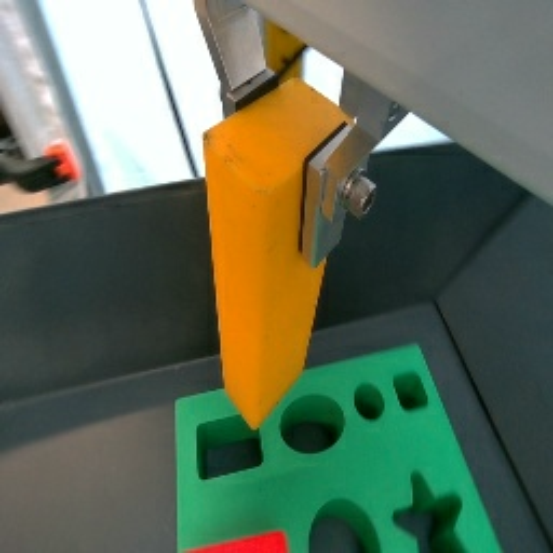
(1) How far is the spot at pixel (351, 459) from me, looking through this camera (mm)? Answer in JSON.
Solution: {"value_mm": 272}
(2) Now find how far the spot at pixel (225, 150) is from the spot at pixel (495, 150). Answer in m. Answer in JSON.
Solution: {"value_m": 0.08}
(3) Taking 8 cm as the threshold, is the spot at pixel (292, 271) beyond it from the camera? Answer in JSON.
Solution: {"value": true}
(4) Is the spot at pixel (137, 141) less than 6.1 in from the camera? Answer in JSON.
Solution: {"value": false}
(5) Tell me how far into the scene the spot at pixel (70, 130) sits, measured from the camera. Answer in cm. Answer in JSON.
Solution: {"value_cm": 28}
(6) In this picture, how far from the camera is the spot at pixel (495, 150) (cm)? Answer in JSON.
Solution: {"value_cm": 6}
